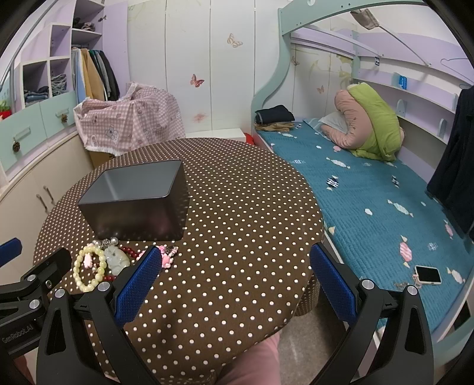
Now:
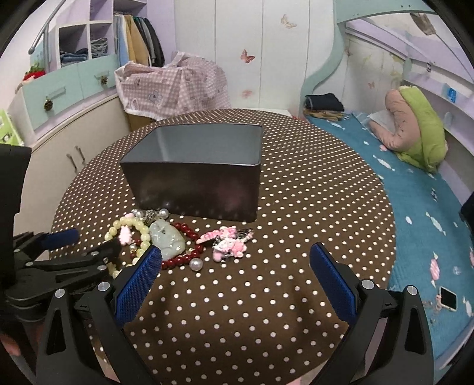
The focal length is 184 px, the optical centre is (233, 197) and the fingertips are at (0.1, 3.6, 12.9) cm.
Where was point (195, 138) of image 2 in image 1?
[134, 178]
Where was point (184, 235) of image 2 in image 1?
[129, 255]
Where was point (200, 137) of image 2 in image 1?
[138, 177]
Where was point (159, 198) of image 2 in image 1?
[110, 230]
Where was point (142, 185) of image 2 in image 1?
[98, 221]
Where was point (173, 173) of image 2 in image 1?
[119, 209]
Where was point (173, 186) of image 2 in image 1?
[119, 219]
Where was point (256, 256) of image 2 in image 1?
[181, 266]
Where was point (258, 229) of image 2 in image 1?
[183, 245]
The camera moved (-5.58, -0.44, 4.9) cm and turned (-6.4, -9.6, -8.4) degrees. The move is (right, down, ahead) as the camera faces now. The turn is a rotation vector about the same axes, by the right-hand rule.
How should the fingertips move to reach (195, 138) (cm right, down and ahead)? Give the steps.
Match in image 1: (134, 178)
Lens distortion: too large to triangulate
Depth by eye ~ 18.7 cm
Right of the camera ~ -4.1 cm
Down from the camera ~ -6.3 cm
From the fingertips = (right, down, depth) - fingertips = (-4.1, -6.3, 18.7) - (0.1, 3.6, 12.9) = (-4.2, -9.9, 5.8) cm
Between the fingers? no
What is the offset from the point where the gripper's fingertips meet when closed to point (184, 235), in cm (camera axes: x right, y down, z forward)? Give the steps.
Match in image 1: (129, 255)
Lens distortion: too large to triangulate
Depth by eye ~ 18.0 cm
Right of the camera ~ -4.9 cm
Down from the camera ~ 3.9 cm
From the fingertips = (right, down, depth) - fingertips = (-4.9, 3.9, 18.0) - (0.1, 3.6, 12.9) = (-5.0, 0.3, 5.1) cm
Between the fingers? no
